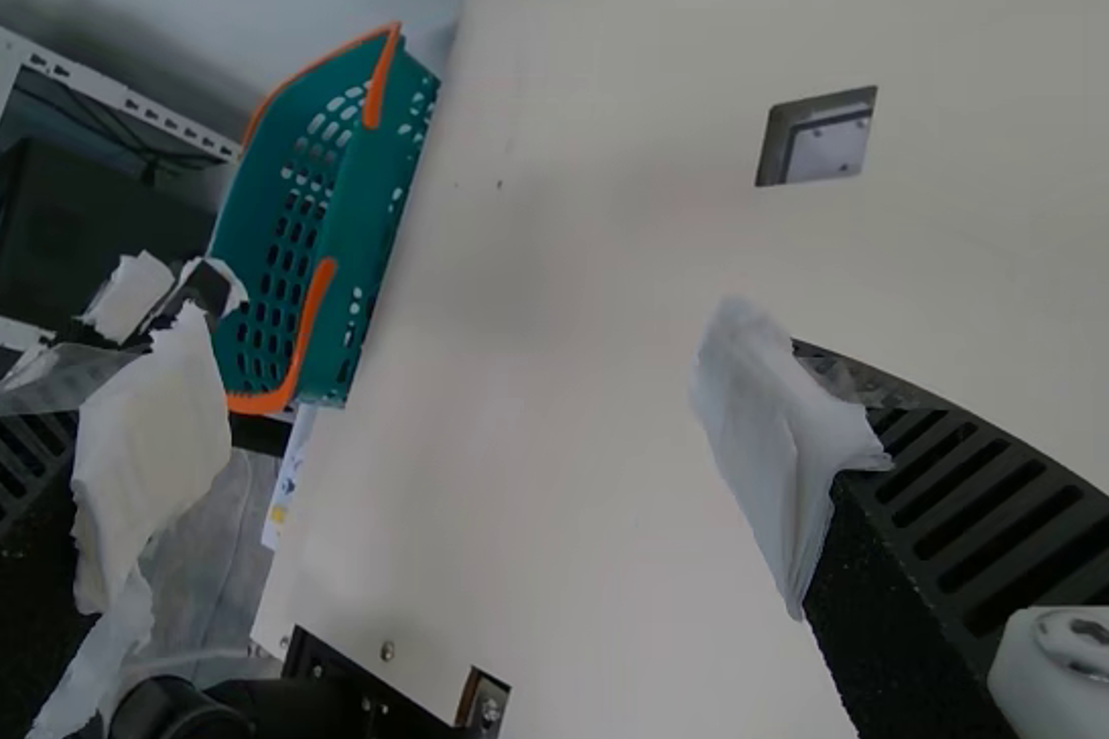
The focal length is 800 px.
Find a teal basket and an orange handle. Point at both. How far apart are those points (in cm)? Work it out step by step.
Teal basket: at (315, 293), depth ≈ 66.6 cm
Orange handle: at (252, 405), depth ≈ 71.9 cm
Offset across the image ≈ 11.9 cm
Depth offset = 71.9 - 66.6 = 5.3 cm
Distance = √(offset across the image² + depth offset²) = √(11.9² + 5.3²) = 13.0 cm
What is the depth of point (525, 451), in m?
0.524
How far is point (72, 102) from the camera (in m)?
1.141
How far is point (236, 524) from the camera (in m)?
2.308
